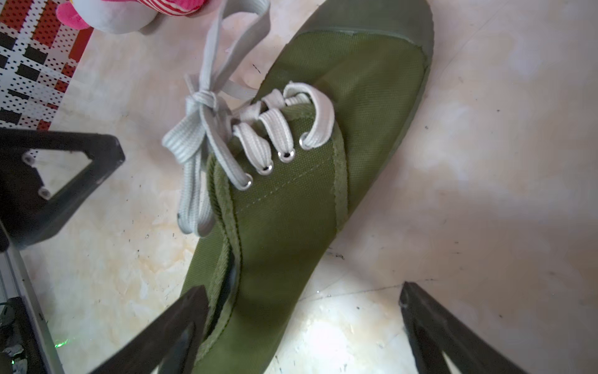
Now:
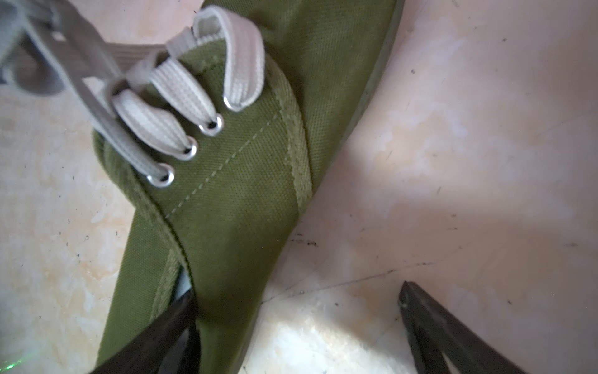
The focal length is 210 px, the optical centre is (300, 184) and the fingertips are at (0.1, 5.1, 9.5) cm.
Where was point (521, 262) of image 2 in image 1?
[510, 284]
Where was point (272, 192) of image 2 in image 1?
[319, 211]
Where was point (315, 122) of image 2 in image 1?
[354, 167]
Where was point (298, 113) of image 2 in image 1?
[344, 160]
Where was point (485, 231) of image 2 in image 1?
[481, 257]
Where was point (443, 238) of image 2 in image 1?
[447, 260]
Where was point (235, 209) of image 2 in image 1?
[288, 217]
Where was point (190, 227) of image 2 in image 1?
[249, 225]
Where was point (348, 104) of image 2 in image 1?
[379, 157]
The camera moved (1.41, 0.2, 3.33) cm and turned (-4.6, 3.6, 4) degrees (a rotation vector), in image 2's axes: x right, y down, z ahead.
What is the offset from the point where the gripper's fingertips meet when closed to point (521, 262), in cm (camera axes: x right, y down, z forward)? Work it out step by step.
In image 1: (510, 284)
Lens distortion: small
With the camera's turn undone = (510, 284) rotated by (4.6, -3.6, -4) degrees = (485, 246)
Disparity in x = 485 − 521 = -36 px
Pixels from centre = 485 − 300 = 185 px
Depth = (focal length × move right − pixels from centre × move ahead) ÷ disparity = (210 × 1.41 − 185 × 3.33) ÷ (-36) = (296.1 − 616.05) ÷ (-36) = -319.95 ÷ (-36) = 8.9 cm
Right of the camera ≈ 9.4 cm
Down from the camera ≈ 3.1 cm
From the fingertips = (right, down, depth) − fingertips = (9.4, 3.1, 8.9) − (0.1, 5.1, 9.5) = (9.3, -2.0, -0.6) cm
Would the fingertips close on that exact spot? no
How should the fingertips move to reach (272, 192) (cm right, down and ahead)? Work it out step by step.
In image 1: (319, 211)
Lens distortion: small
With the camera's turn undone = (319, 211) rotated by (4.6, -3.6, -4) degrees = (307, 193)
Disparity in x = 307 − 272 = 35 px
Pixels from centre = 307 − 300 = 7 px
Depth = (focal length × move right − pixels from centre × move ahead) ÷ disparity = (210 × 1.41 − 7 × 3.33) ÷ 35 = (296.1 − 23.31) ÷ 35 = 272.79 ÷ 35 = 7.8 cm
Right of the camera = (x − centre x) × depth ÷ focal length = (272 − 300) × 7.8 ÷ 210 = -1.0 cm
Down from the camera = (y − centre y) × depth ÷ focal length = (192 − 184) × 7.8 ÷ 210 = 0.3 cm
From the fingertips = (right, down, depth) − fingertips = (-1.0, 0.3, 7.8) − (0.1, 5.1, 9.5) = (-1.1, -4.8, -1.7) cm
Would the fingertips close on that exact spot? no
